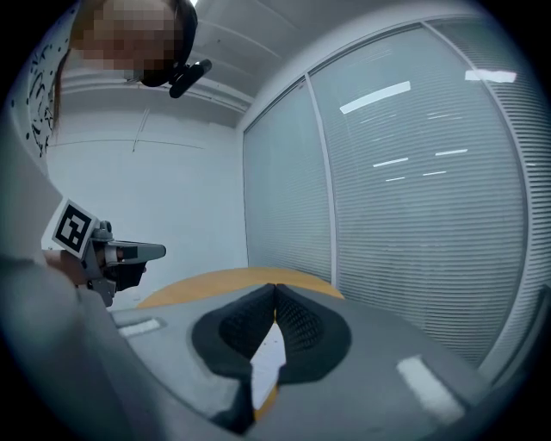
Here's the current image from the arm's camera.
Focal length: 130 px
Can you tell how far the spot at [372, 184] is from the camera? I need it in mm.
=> 572
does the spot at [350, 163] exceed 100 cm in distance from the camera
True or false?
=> False.
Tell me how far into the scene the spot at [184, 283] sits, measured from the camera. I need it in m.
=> 0.691
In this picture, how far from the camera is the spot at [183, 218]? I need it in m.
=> 1.275
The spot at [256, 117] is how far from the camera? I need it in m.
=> 1.343
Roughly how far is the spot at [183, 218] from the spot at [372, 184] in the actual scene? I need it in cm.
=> 169.4
